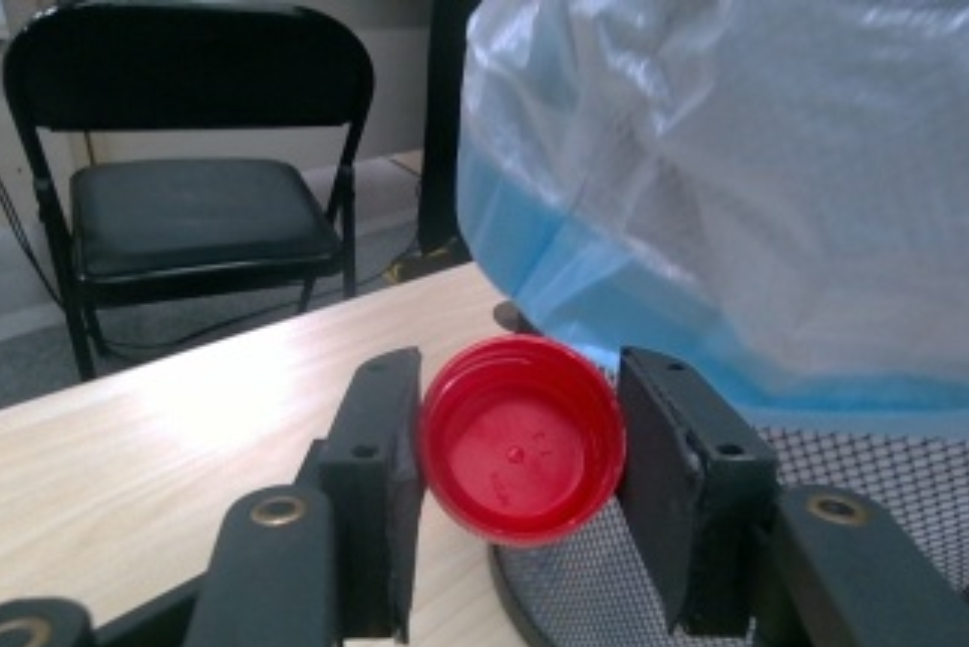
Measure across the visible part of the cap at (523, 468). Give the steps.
True size ≈ 3.0 cm
Edge pixels: (523, 338), (523, 546)
Size in pixels = 546 − 338 = 208 px
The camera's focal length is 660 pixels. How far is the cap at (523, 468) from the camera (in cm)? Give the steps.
Depth = focal length × true size ÷ size in pixels = 660 × 3.0 ÷ 208 = 9.5 cm
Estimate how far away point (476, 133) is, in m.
0.174
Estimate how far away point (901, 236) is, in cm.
11.0
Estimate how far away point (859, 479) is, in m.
0.169
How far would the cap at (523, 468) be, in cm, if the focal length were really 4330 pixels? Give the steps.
Depth = focal length × true size ÷ size in pixels = 4330 × 3.0 ÷ 208 = 62.5 cm
